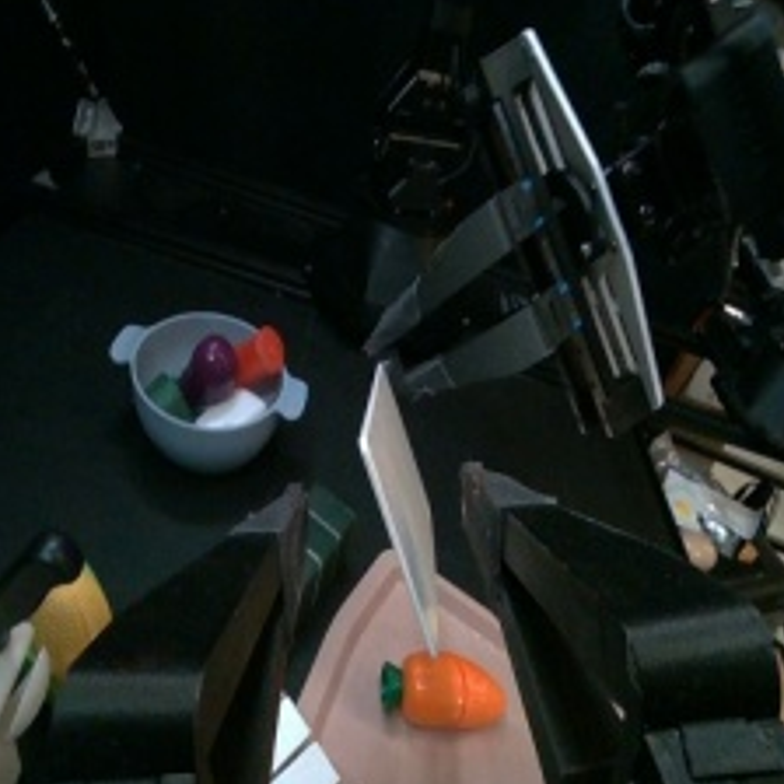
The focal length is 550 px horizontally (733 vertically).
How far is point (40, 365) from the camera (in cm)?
46.2
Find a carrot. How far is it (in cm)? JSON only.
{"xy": [446, 691], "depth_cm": 33.3}
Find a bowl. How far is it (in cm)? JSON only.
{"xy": [166, 344], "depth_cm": 45.6}
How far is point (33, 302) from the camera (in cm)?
51.2
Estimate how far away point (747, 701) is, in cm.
7.2
